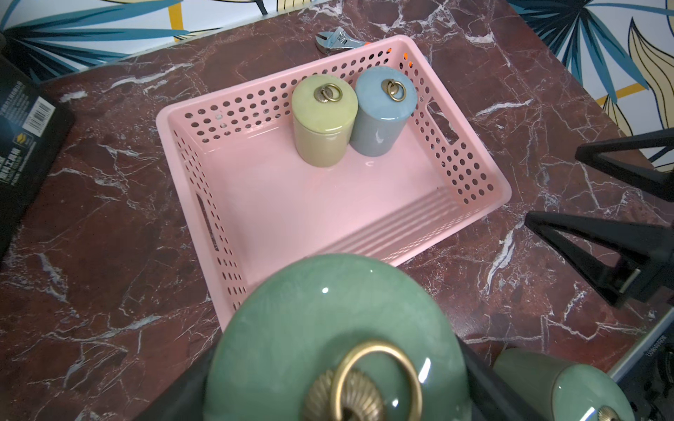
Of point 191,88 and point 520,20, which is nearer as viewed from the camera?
point 191,88

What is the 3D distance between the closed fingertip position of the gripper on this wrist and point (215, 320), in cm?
24.7

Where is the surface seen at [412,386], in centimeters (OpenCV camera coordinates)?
(2.1, 4.5, 6.4)

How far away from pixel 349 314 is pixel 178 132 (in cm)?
30.4

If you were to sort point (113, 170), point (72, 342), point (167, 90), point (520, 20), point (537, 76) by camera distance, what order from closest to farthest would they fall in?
point (72, 342) → point (113, 170) → point (167, 90) → point (537, 76) → point (520, 20)

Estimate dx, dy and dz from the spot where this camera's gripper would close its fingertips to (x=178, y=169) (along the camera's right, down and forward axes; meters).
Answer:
(-0.163, -0.089, 0.148)

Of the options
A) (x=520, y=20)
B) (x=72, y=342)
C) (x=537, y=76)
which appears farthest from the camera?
(x=520, y=20)

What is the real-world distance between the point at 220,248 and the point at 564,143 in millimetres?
575

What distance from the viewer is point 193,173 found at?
0.27 meters

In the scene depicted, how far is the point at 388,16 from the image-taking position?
1.512 ft

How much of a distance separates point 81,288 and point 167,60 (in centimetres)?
32.9

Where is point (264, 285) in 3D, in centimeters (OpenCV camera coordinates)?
(-2.3, 2.2, 7.4)

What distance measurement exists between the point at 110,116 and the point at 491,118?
0.61 meters

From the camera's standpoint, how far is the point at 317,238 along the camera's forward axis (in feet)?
1.05

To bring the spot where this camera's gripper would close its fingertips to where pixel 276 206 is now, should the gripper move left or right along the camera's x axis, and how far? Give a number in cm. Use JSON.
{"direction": "left", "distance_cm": 8.3}

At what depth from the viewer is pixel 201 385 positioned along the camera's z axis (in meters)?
0.07

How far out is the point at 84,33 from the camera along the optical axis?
1.133 ft

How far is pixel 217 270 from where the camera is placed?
222mm

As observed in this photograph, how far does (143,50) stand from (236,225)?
34.3 centimetres

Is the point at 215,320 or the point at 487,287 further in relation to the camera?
the point at 487,287

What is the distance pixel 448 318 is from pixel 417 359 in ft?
0.95

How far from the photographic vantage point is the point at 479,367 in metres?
0.07

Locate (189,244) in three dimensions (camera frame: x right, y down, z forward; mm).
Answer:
(-189, 41, 302)

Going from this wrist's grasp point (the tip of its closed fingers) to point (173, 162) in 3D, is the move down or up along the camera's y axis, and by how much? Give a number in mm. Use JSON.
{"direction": "up", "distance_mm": 96}

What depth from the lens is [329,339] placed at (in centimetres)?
6.7

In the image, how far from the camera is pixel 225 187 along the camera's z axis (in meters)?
0.32

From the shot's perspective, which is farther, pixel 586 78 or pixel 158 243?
pixel 586 78
